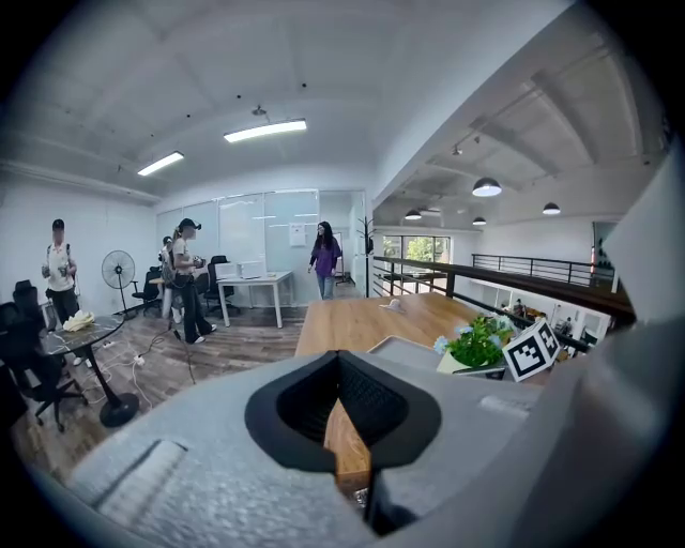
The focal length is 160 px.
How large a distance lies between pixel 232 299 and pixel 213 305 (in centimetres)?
57.7

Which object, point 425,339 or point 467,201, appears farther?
point 467,201

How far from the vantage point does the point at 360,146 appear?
2.84 meters

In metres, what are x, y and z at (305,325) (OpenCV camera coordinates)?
(-0.167, 0.259, 0.747)

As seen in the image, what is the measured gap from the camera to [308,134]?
2.59 metres

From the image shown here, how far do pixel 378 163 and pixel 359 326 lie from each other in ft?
10.34

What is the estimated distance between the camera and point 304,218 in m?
3.06

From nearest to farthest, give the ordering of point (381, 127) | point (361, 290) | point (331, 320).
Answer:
1. point (331, 320)
2. point (381, 127)
3. point (361, 290)

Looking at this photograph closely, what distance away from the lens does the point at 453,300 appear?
990mm

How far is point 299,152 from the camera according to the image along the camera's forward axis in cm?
280.5

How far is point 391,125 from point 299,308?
141.86 inches

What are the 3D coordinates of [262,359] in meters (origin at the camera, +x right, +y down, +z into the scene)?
(-0.843, 0.949, 1.544)

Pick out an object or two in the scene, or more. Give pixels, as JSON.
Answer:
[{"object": "flower", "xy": [476, 343]}]

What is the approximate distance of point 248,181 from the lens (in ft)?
9.32

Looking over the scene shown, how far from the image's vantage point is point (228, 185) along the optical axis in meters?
2.82

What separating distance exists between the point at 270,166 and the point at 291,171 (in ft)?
1.59

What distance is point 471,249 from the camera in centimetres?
578.1

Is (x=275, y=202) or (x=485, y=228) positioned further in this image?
(x=485, y=228)
